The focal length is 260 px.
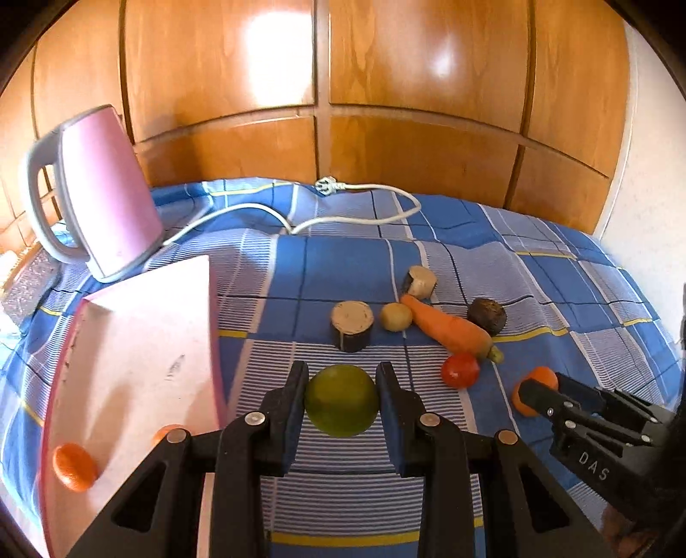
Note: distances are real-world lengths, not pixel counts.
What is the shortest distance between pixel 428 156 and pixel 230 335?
42.6cm

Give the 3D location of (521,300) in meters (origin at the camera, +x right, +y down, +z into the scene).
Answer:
(0.207, 0.001, 0.250)

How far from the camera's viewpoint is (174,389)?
170mm

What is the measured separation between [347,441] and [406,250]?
0.222 metres

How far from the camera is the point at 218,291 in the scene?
256 millimetres

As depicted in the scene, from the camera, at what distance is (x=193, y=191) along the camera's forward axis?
39.8cm

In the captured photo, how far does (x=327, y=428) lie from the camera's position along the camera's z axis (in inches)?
4.08

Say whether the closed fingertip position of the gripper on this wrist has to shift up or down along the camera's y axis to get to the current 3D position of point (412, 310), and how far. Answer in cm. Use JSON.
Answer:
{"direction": "up", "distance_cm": 2.5}

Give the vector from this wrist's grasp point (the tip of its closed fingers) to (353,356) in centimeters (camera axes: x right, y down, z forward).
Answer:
(1.1, 1.1, 7.9)

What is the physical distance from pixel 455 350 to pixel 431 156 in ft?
1.203

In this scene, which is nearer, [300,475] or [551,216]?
[300,475]

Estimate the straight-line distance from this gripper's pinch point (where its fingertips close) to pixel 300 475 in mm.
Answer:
78

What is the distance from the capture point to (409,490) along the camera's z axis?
129 millimetres

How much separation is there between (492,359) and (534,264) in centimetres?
23.1

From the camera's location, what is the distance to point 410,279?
0.251m

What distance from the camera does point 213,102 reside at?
1.038 ft

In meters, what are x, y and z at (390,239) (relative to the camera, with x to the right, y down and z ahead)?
(0.066, -0.079, 0.337)

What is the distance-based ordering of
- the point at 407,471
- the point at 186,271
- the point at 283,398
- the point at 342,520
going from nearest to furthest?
1. the point at 407,471
2. the point at 283,398
3. the point at 342,520
4. the point at 186,271

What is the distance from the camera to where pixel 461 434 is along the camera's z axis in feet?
0.225

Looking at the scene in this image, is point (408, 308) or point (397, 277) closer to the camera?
point (408, 308)

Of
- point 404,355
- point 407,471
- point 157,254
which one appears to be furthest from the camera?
point 157,254

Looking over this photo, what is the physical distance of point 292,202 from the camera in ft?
1.302

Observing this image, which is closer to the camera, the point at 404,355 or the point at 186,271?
the point at 404,355

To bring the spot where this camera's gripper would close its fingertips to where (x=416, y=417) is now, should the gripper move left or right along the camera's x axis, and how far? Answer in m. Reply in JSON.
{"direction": "right", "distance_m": 0.026}

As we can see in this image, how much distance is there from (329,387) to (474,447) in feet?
0.203

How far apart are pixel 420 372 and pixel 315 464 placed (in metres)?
0.107

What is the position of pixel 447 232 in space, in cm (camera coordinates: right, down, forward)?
(15.6, -9.7, 35.5)
